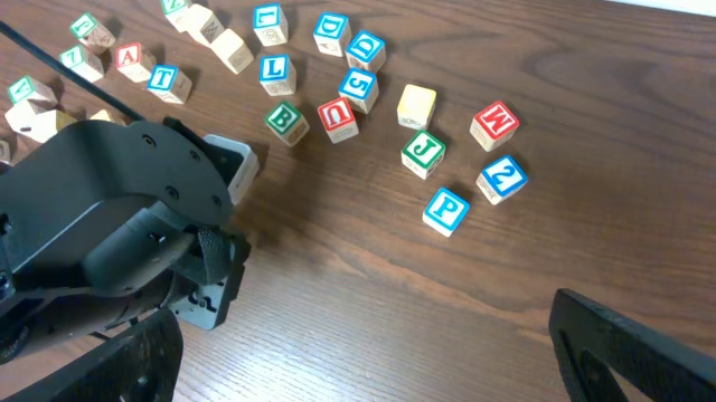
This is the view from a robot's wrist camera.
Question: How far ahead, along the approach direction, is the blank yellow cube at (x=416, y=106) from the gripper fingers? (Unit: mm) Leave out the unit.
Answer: 279

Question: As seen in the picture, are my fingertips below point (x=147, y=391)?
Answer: no

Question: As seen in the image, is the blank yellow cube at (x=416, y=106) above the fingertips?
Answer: yes

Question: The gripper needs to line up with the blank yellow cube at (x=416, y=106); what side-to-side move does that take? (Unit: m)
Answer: 0.06 to the right

